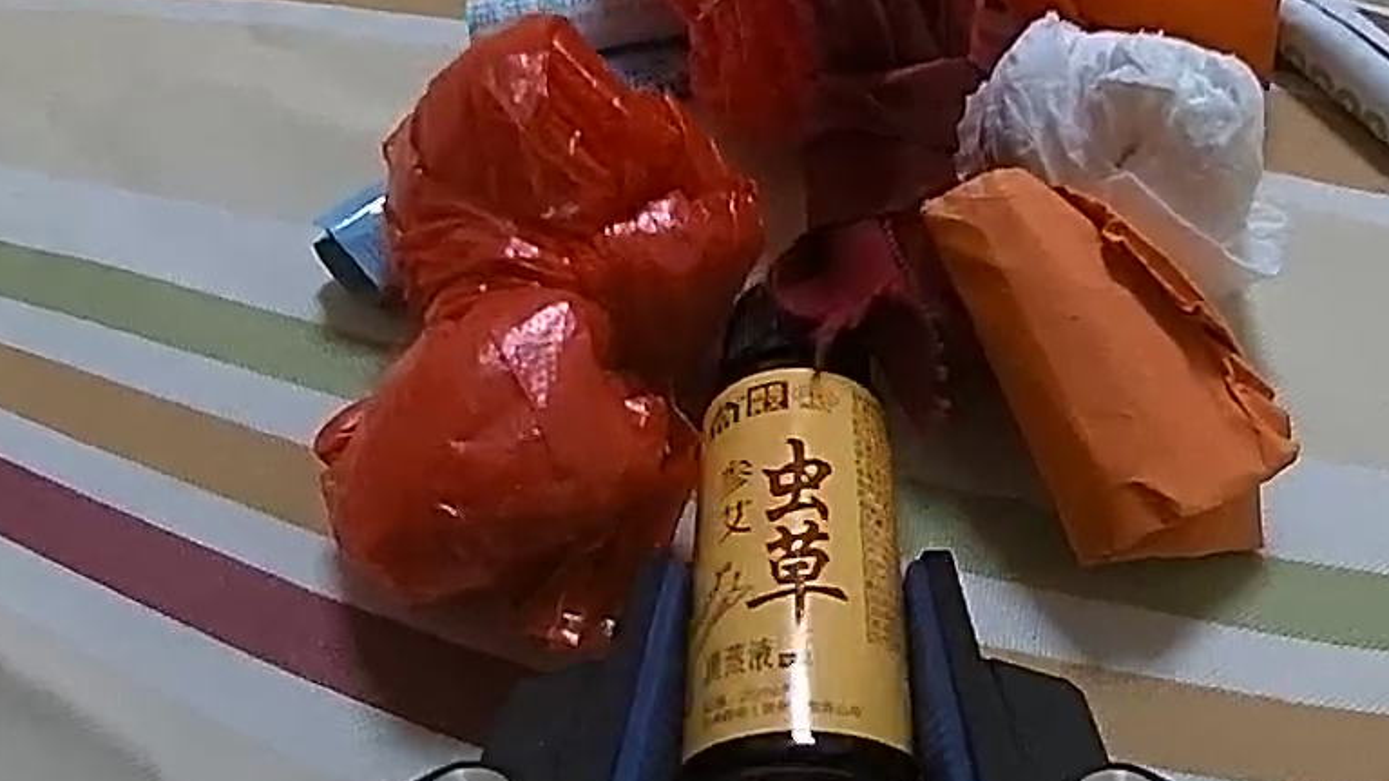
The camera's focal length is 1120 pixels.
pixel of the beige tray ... Can't see any beige tray.
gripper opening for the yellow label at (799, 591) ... 2.0 cm.
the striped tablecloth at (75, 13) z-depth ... 22.4 cm.
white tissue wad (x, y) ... (1114, 116)
